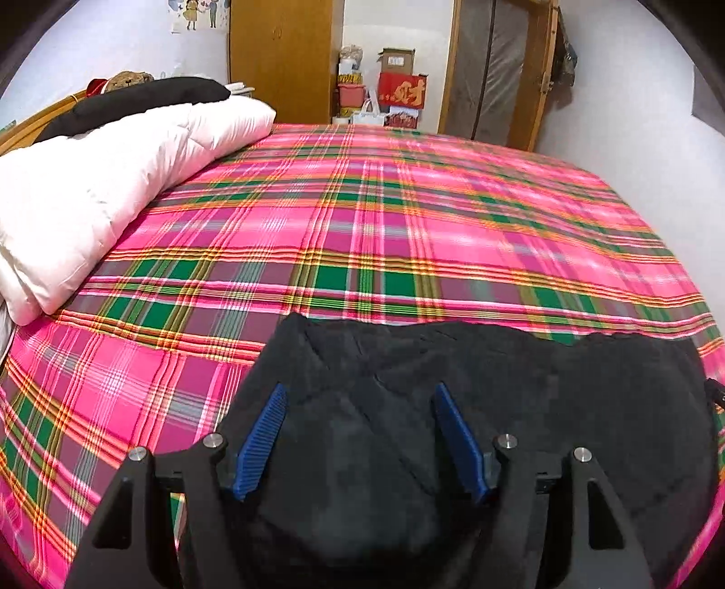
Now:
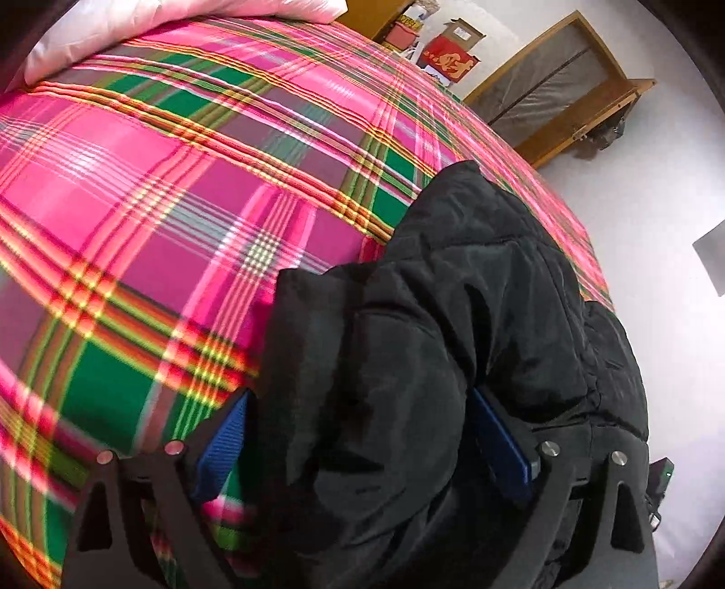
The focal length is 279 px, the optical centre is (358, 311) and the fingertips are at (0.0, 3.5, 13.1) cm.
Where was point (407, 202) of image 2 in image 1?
[338, 317]
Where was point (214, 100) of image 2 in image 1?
[175, 303]
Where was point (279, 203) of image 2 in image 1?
[230, 376]
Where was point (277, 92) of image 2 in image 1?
[218, 267]
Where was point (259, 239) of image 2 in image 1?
[221, 408]
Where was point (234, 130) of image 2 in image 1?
[193, 326]
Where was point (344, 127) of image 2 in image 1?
[274, 271]
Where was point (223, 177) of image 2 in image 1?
[193, 371]
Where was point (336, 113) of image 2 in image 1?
[267, 260]
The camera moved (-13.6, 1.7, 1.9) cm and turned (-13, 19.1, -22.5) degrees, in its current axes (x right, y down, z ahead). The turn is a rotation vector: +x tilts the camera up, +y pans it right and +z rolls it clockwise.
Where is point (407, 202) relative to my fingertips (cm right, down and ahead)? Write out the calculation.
In image 1: (338, 317)
Lens distortion: small
With the camera's turn undone = (338, 317) rotated by (13, -19.1, 22.5) degrees = (251, 223)
Disparity in x = 251 - 407 = -156 px
Pixels from centre = 251 - 358 = -107 px
Depth = (focal length · move right - pixels from centre · move ahead) / disparity = (279 · (-13.6) - (-107) · 1.9) / (-156) = (-3794.4 - (-203.3)) / (-156) = -3591.1 / (-156) = 23.0 cm
Right of the camera ≈ 4.4 cm
Down from the camera ≈ -9.6 cm
Offset = (right, down, depth) - fingertips = (4.4, -9.6, 23.0) - (0.0, 3.5, 13.1) = (4.4, -13.1, 9.9) cm
Between the fingers? no
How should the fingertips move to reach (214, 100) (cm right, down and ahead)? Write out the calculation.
In image 1: (175, 303)
Lens distortion: significant, but it mostly cancels in the depth
With the camera's turn undone = (175, 303) rotated by (13, -19.1, 22.5) degrees = (17, 96)
Disparity in x = 17 - 214 = -197 px
Pixels from centre = 17 - 358 = -341 px
Depth = (focal length · move right - pixels from centre · move ahead) / disparity = (279 · (-13.6) - (-341) · 1.9) / (-197) = (-3794.4 - (-647.9)) / (-197) = -3146.5 / (-197) = 16.0 cm
Right of the camera ≈ -12.1 cm
Down from the camera ≈ -17.8 cm
Offset = (right, down, depth) - fingertips = (-12.1, -17.8, 16.0) - (0.0, 3.5, 13.1) = (-12.1, -21.3, 2.9) cm
Between the fingers? no
